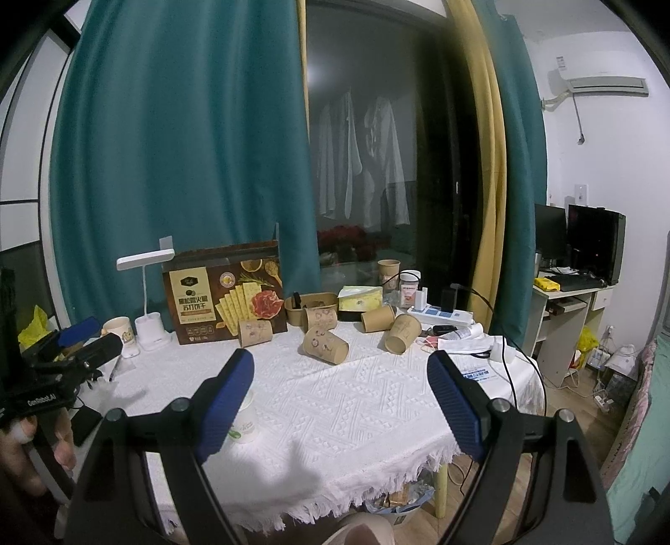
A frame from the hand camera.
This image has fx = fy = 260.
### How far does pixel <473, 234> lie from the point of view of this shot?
1.096 m.

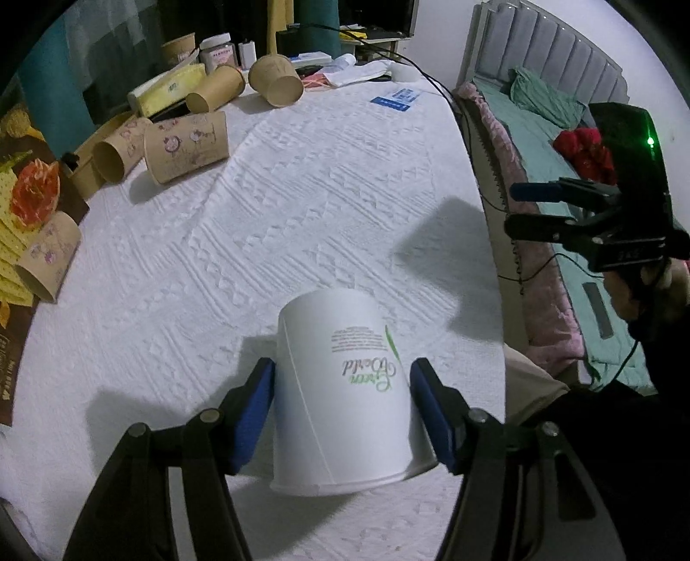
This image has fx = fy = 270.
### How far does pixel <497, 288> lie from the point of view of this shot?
0.184 m.

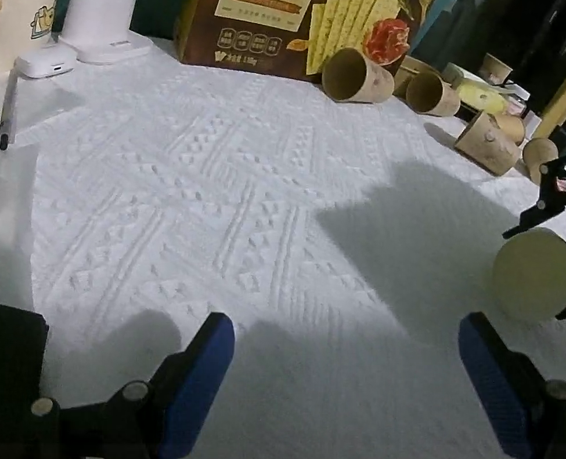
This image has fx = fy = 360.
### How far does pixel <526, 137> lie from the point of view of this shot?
0.650 m.

